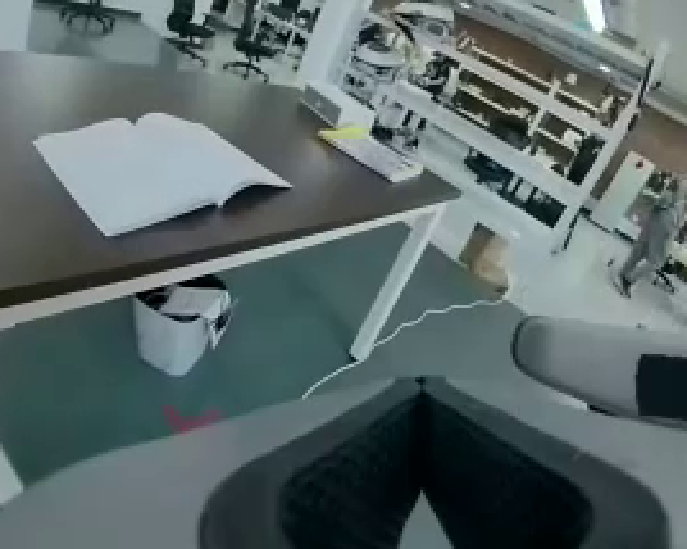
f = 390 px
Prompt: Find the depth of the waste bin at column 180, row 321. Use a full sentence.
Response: From the lens, the waste bin at column 180, row 321 is about 108.5 centimetres away.

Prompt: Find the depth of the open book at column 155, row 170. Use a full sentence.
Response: From the lens, the open book at column 155, row 170 is about 59.9 centimetres away.

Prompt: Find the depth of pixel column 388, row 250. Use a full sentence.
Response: From the lens, pixel column 388, row 250 is about 230.3 centimetres away.

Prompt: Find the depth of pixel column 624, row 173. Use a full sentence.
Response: From the lens, pixel column 624, row 173 is about 425.0 centimetres away.

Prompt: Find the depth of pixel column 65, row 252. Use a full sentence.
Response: From the lens, pixel column 65, row 252 is about 41.6 centimetres away.

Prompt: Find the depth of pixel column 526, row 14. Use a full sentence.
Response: From the lens, pixel column 526, row 14 is about 179.4 centimetres away.

